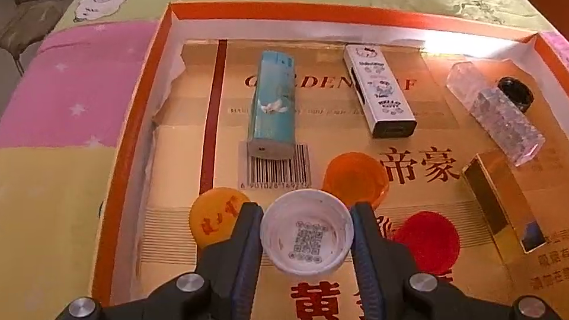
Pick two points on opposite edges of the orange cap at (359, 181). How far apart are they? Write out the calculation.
Actual size ≈ 3.1 cm
Opposite edges: (324, 171), (388, 189)
Size in pixels = √((388 - 324)² + (189 - 171)²) = 66 px
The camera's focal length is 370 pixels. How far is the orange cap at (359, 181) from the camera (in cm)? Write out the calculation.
Distance from the camera = focal length · actual size / size in pixels = 370 · 3.1 / 66 = 17.4 cm
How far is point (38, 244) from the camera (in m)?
0.134
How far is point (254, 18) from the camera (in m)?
0.240
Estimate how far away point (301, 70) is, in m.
0.238
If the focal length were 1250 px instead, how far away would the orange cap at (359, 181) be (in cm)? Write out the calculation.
Distance from the camera = focal length · actual size / size in pixels = 1250 · 3.1 / 66 = 58.7 cm
